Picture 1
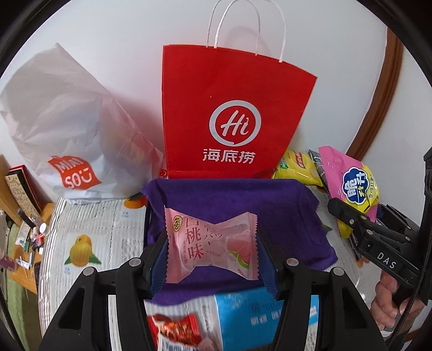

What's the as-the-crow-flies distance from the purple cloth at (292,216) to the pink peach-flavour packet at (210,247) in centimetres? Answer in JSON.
{"result_cm": 28.9}
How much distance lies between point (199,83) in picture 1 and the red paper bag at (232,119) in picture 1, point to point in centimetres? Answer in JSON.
{"result_cm": 7.6}
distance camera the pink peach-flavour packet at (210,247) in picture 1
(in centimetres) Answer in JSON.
{"result_cm": 9.7}
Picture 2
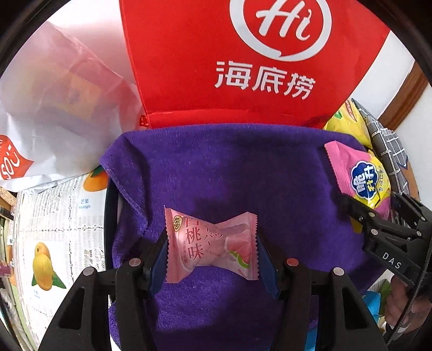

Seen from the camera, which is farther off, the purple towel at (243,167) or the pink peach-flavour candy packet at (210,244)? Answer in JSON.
{"result": "purple towel"}
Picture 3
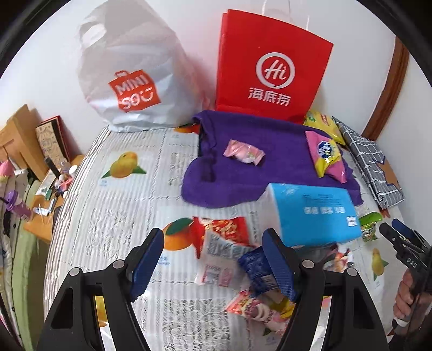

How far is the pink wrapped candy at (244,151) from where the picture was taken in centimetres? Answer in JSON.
{"result_cm": 27.0}
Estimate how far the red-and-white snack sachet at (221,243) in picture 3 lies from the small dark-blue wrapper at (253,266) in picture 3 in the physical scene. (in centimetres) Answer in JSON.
{"result_cm": 4.4}
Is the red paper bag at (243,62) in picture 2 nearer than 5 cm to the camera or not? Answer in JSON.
{"result": false}
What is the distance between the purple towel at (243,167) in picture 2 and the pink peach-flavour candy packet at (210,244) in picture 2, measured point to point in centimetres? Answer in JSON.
{"result_cm": 10.3}
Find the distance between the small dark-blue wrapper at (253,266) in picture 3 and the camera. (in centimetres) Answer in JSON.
{"result_cm": 15.7}
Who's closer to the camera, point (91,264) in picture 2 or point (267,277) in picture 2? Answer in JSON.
{"result": "point (267,277) in picture 2"}
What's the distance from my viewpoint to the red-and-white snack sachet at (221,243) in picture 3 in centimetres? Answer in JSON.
{"result_cm": 17.7}
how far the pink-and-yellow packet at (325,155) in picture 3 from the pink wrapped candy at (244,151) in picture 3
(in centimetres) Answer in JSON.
{"result_cm": 17.4}
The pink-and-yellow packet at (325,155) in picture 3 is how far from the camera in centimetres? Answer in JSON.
{"result_cm": 27.4}
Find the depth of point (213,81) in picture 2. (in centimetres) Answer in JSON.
{"result_cm": 11.8}
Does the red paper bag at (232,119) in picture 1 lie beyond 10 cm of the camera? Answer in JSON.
{"result": true}
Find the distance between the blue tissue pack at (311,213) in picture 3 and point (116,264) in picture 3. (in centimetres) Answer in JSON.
{"result_cm": 20.1}
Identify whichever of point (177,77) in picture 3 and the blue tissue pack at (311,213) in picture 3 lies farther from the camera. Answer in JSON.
{"result": "point (177,77) in picture 3"}
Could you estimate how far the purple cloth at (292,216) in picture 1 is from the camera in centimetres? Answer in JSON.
{"result_cm": 32.8}
